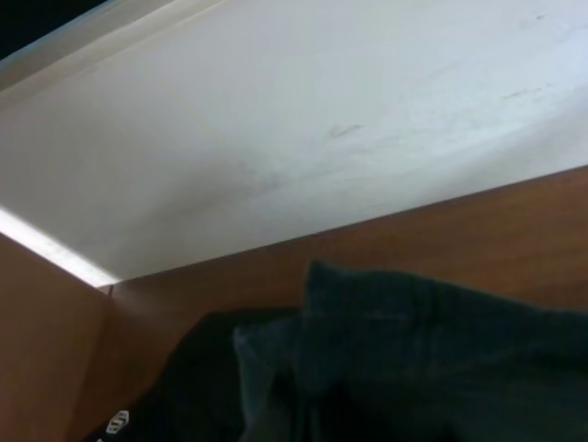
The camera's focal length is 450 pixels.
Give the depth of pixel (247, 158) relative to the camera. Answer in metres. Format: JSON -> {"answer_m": 0.560}
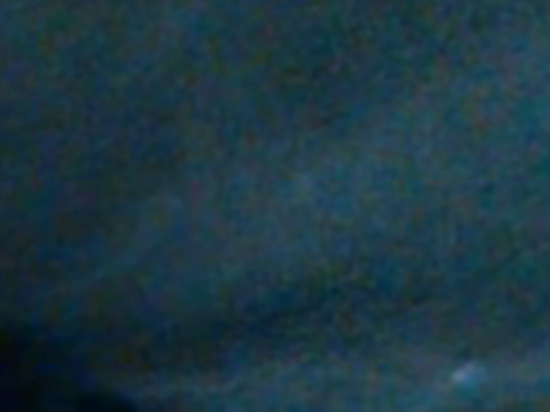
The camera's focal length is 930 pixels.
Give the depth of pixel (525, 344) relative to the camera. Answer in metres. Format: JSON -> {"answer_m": 0.109}
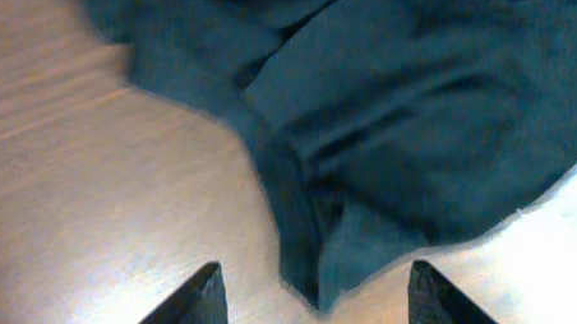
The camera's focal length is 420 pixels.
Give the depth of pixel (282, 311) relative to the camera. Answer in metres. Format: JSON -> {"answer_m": 0.257}
